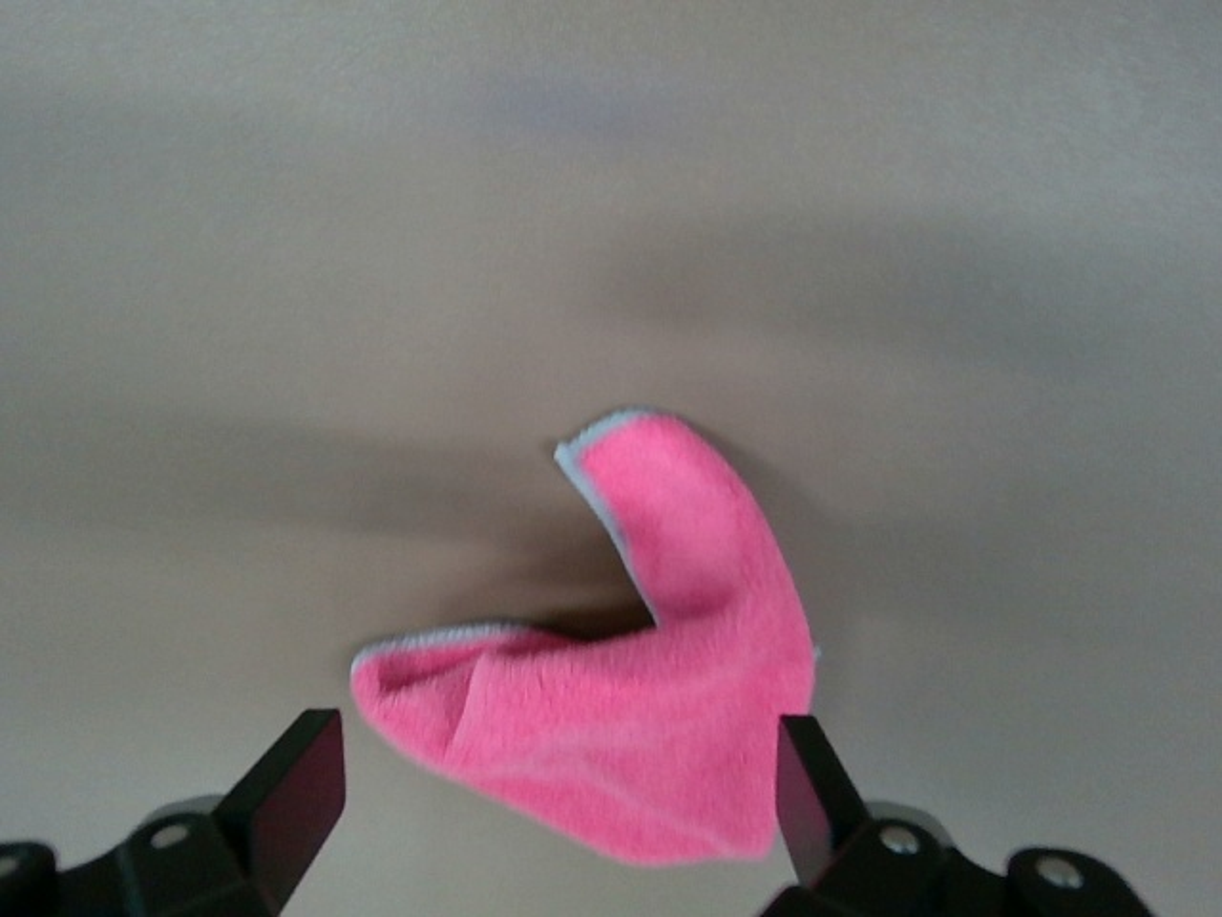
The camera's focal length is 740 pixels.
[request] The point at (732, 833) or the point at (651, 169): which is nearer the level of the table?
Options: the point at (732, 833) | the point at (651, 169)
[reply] the point at (651, 169)
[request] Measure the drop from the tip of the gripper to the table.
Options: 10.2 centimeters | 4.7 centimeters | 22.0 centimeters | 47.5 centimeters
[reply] 10.2 centimeters
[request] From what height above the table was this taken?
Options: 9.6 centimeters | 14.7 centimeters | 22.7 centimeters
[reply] 22.7 centimeters
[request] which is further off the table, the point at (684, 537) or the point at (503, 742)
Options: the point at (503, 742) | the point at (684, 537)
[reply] the point at (503, 742)
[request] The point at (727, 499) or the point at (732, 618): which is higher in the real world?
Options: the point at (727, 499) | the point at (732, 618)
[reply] the point at (732, 618)
